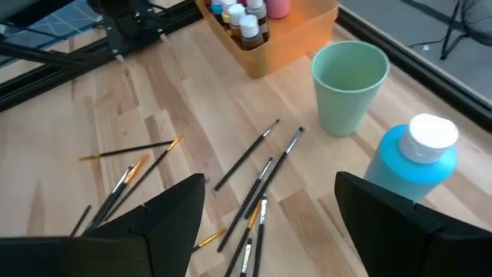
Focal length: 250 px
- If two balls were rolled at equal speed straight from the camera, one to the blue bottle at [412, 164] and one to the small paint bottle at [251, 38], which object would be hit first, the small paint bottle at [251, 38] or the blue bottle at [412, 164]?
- the blue bottle
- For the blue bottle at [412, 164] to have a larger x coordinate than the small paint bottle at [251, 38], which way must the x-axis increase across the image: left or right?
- right
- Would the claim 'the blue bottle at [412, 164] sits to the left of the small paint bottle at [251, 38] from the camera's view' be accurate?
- no
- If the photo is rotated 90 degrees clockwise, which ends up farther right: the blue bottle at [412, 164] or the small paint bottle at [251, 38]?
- the small paint bottle
